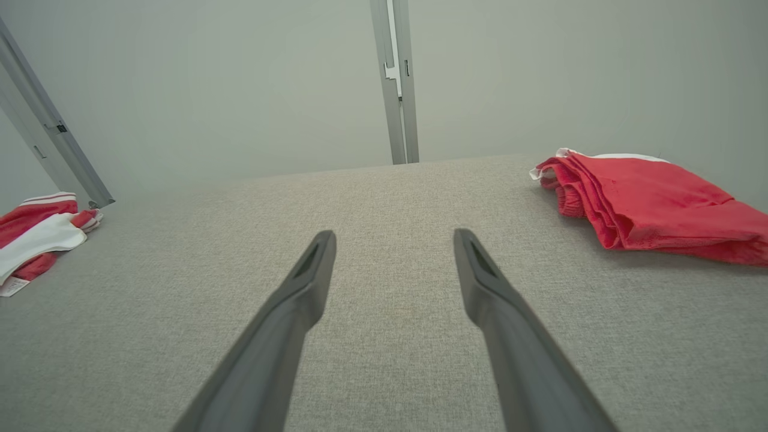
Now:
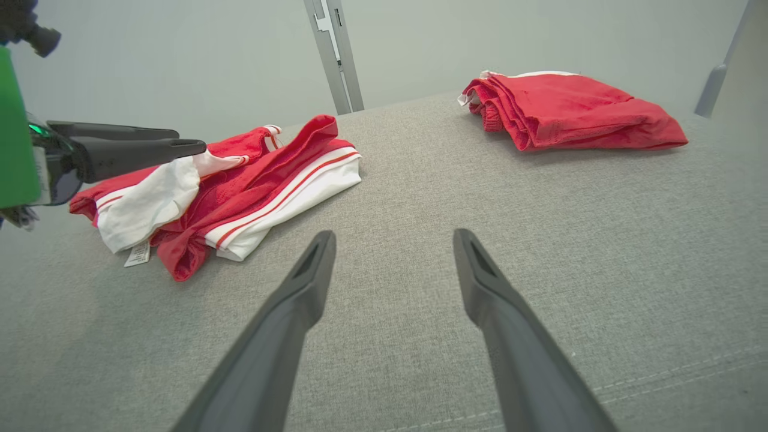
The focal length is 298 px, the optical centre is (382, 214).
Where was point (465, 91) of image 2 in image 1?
[540, 167]
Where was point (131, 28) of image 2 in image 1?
[215, 59]
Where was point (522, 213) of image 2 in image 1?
[607, 329]
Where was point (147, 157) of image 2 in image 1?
moved
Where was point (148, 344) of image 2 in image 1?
[184, 405]
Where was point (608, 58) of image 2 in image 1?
[684, 130]
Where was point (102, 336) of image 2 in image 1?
[140, 383]
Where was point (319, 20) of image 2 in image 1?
[388, 69]
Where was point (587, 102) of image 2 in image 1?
[680, 198]
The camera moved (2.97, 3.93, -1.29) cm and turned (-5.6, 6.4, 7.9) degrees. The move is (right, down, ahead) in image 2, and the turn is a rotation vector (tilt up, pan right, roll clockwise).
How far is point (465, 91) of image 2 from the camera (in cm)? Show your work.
In image 1: (540, 167)
Lens distortion: small
Without the rotation = (540, 167) rotated by (5.6, -6.4, -7.9) degrees = (493, 121)
Shift in y = 121 − 91 = 30 px
Pixels from centre = 121 − 214 = -93 px
Depth = (focal length × move down − pixels from centre × move ahead) / shift = (298 × 3.93 − (-93) × (-1.29)) / 30 = (1171.14 − 119.97) / 30 = 1051.17 / 30 = 35.0 cm
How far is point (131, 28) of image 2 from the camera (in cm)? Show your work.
In image 1: (215, 59)
Lens distortion: too large to triangulate
Estimated depth ≈ 65.1 cm
